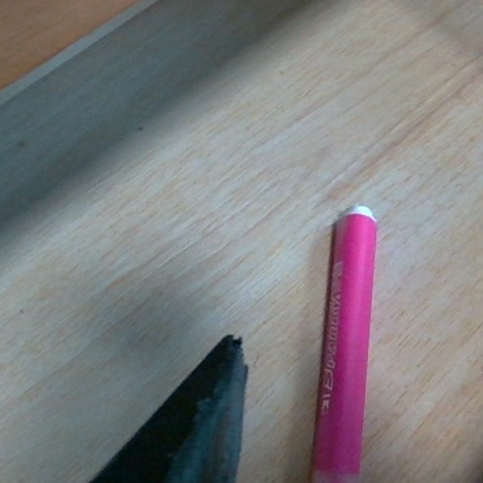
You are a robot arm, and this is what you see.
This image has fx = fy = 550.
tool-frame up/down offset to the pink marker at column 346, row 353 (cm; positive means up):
-6
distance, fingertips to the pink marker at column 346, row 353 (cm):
10
